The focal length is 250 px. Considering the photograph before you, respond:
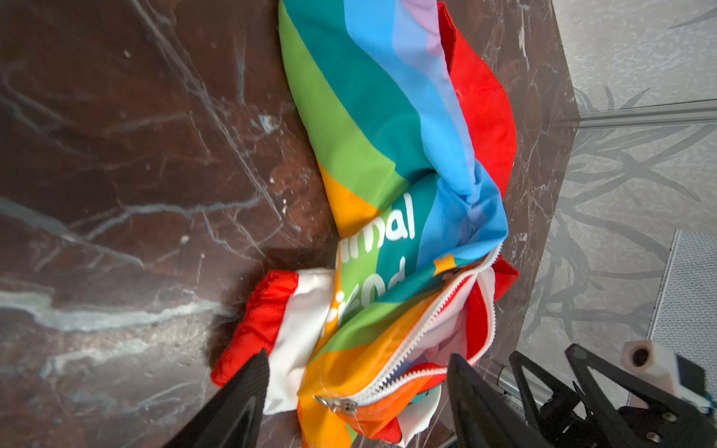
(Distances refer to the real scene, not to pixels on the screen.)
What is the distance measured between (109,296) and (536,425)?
0.39m

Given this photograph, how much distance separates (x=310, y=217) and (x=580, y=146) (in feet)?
2.77

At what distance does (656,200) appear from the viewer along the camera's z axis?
57.5cm

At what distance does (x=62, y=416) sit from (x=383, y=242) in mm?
189

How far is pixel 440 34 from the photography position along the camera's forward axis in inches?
8.45

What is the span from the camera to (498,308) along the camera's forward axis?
0.50m

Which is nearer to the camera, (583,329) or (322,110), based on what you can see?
(322,110)

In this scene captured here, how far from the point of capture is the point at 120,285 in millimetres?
125

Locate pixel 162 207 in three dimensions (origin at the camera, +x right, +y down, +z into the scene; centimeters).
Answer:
(-10.1, -0.8, 13.0)

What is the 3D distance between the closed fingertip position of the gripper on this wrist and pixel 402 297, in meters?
0.10

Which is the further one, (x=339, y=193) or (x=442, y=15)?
(x=442, y=15)

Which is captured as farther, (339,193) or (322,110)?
(339,193)

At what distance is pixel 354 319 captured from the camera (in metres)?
0.18

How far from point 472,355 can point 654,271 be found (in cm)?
65.5

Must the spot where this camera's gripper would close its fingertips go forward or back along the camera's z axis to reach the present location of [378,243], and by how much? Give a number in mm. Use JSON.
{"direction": "forward", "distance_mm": 90}

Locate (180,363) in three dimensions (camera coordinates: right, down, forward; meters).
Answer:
(-0.105, 0.078, 0.149)

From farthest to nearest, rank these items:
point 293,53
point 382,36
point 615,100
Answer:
point 615,100, point 382,36, point 293,53

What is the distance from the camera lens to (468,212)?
0.22 meters

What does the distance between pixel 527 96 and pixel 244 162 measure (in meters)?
0.45

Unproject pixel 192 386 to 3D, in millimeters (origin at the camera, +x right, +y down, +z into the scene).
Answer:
(-102, 94, 155)

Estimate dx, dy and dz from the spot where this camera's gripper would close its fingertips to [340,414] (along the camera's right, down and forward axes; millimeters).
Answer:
(-12, 79, 89)

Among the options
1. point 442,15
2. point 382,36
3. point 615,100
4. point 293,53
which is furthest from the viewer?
point 615,100

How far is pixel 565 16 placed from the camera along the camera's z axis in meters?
0.45

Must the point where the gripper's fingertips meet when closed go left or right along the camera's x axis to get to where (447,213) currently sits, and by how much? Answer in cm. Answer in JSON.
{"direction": "right", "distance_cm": 7.9}

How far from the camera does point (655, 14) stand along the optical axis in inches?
16.28

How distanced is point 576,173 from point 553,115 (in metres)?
0.29

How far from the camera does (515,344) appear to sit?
2.068 ft
